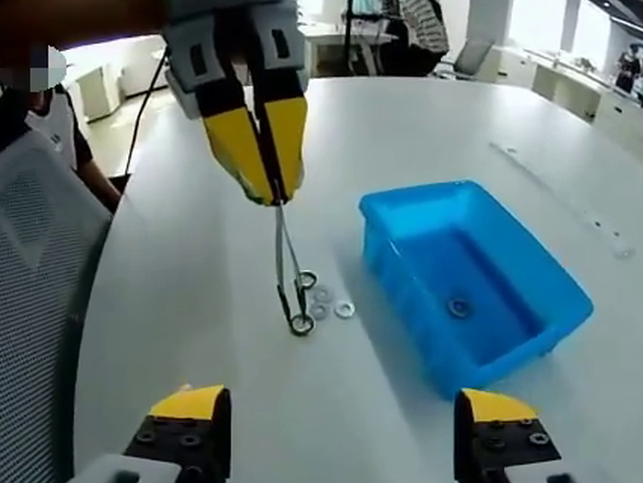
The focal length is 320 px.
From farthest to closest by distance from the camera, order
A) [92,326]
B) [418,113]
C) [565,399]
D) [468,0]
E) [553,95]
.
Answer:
[468,0]
[553,95]
[418,113]
[92,326]
[565,399]

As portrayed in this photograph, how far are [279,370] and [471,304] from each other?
0.155 m

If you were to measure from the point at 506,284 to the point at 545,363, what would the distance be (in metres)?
0.078

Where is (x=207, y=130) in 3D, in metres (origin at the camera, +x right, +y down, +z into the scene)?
(-0.052, -0.050, 0.132)

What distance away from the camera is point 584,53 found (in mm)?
3186

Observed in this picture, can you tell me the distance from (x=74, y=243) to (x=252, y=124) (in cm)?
28.4

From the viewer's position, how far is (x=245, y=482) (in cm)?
14.0

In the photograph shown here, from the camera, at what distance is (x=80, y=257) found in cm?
27.8

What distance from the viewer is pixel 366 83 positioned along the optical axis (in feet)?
2.416

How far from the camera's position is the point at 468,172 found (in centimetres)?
39.2

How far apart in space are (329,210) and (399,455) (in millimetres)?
238

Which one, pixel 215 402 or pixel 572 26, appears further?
pixel 572 26

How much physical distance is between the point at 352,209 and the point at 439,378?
0.198 m

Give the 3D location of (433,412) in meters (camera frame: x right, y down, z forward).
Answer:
(0.069, 0.107, 0.170)

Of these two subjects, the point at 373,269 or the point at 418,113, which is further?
the point at 418,113

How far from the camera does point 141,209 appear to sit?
34.3 cm

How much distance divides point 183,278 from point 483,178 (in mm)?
374

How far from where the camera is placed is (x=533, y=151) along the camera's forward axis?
1.514 ft

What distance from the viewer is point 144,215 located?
33.3cm

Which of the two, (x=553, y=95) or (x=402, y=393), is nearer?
(x=402, y=393)

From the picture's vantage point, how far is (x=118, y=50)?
10.101 ft

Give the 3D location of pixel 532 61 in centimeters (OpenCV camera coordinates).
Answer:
(196.0, -175.8, 219.3)

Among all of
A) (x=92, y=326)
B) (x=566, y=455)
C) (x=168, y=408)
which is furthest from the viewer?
(x=92, y=326)
